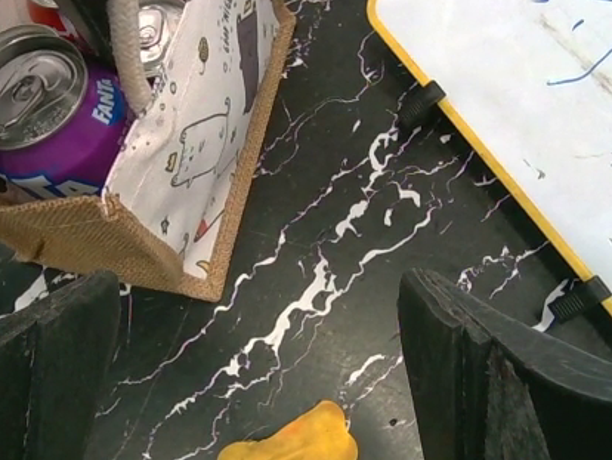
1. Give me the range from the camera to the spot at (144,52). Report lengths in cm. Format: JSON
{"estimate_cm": 28.4}
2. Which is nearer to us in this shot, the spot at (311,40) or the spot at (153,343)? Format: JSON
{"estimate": "spot at (153,343)"}
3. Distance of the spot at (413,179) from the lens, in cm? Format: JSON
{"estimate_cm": 37.7}
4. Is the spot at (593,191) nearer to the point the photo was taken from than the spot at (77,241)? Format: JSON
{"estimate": false}
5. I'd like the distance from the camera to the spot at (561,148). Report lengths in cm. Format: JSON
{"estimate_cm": 32.8}
